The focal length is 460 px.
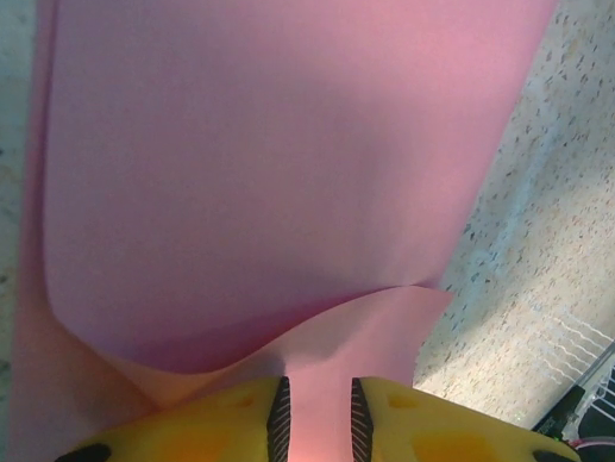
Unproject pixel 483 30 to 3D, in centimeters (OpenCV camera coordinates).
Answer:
(3.3, -3.8, 8.6)

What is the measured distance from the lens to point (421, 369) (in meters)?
0.147

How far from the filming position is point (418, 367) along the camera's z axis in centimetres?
14.3

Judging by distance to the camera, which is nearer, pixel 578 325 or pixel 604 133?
pixel 604 133

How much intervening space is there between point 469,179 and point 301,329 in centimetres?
5.4

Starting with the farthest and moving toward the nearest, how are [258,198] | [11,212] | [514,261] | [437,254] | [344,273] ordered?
[514,261] > [437,254] > [344,273] > [258,198] > [11,212]

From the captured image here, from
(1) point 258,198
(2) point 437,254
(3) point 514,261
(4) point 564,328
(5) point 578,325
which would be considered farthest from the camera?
(5) point 578,325

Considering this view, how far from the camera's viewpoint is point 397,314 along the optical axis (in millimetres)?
116

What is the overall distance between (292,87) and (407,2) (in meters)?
0.024

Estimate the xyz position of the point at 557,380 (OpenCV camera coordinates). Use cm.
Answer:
(19.9, 11.9, 36.3)

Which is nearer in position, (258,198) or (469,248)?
(258,198)

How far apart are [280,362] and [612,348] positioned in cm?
60.0

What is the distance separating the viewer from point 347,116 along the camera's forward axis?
0.072m

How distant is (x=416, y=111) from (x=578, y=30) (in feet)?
0.200

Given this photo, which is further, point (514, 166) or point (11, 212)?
point (514, 166)

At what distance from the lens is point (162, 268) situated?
0.206 feet

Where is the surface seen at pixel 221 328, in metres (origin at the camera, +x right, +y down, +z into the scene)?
(-0.014, 0.016, 0.076)

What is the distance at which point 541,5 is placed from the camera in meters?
0.095

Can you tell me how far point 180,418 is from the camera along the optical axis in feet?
0.232

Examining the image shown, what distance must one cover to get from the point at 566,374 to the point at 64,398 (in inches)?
16.60

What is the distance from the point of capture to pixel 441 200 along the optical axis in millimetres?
105

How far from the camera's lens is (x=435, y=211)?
10.5cm

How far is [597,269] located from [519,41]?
0.222m
